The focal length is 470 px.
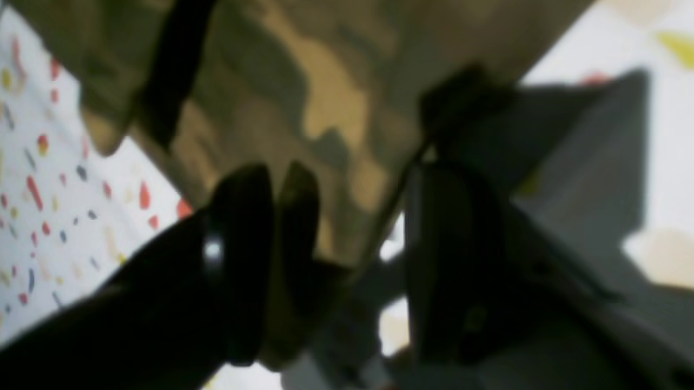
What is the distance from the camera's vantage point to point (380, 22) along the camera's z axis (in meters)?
0.111

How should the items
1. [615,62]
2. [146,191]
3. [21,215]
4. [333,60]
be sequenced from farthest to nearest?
[21,215]
[146,191]
[333,60]
[615,62]

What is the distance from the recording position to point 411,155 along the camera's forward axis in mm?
104

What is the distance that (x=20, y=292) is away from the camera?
28.3cm

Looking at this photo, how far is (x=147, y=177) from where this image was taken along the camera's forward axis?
0.591 feet

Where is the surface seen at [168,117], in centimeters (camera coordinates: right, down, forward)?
(-6.1, -2.6, 16.4)

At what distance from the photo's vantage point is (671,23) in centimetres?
8.0

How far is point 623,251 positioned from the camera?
0.090 metres

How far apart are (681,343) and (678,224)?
0.076 ft

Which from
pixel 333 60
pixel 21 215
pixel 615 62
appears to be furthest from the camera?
pixel 21 215

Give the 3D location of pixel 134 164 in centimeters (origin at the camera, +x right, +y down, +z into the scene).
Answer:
(-8.2, -1.1, 18.5)

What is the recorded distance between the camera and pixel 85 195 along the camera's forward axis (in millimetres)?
213

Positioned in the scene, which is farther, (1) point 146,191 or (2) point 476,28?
(1) point 146,191

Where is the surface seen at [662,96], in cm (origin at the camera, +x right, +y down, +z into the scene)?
(5.5, -1.7, 8.2)

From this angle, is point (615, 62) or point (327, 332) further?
point (327, 332)

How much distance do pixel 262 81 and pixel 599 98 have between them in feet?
0.281

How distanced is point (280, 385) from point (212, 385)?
38 mm

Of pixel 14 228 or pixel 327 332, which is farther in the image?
pixel 14 228

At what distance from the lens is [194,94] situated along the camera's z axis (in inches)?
6.09

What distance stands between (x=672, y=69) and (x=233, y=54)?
0.358 ft

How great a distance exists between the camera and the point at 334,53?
12.1cm

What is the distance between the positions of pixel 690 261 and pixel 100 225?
8.33 inches
